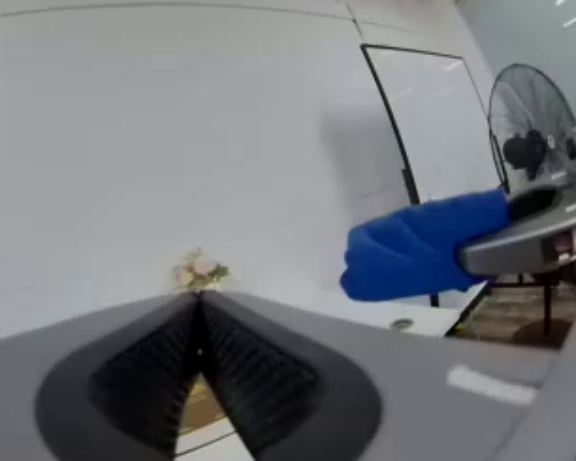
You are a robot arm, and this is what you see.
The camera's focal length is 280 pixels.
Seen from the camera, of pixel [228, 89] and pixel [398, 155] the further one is pixel [398, 155].
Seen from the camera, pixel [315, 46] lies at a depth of 1.42 m.
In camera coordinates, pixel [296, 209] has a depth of 1.24 m.
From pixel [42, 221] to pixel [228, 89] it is 0.91 m.
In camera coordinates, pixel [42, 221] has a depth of 0.68 m.
